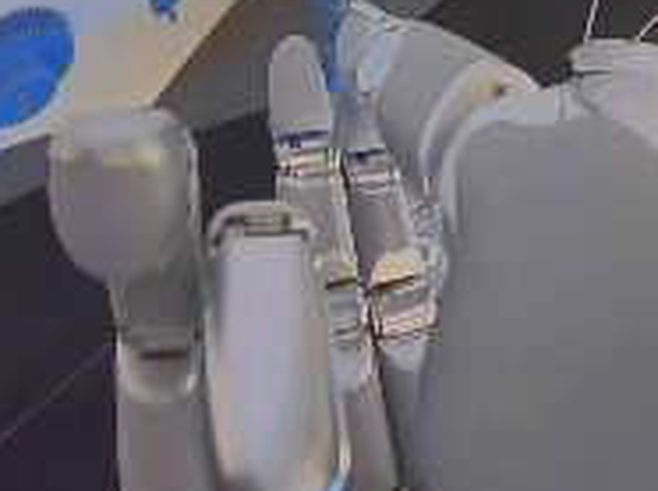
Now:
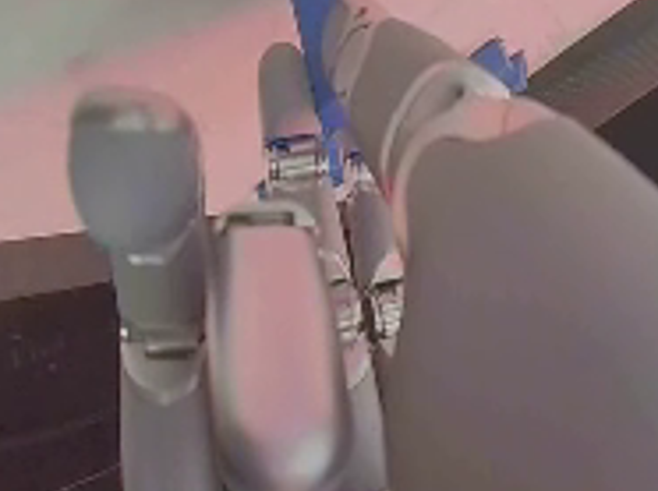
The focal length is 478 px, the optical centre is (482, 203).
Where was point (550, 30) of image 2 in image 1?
out of view
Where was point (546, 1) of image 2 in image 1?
out of view
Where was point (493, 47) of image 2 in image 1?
out of view
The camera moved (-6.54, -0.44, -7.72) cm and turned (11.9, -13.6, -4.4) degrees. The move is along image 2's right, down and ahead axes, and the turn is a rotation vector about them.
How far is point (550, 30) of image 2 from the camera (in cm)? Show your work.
In image 1: out of view, so can't triangulate
Depth ≈ 30.4 cm
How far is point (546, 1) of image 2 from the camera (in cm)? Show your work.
In image 1: out of view, so can't triangulate
Depth ≈ 26.4 cm
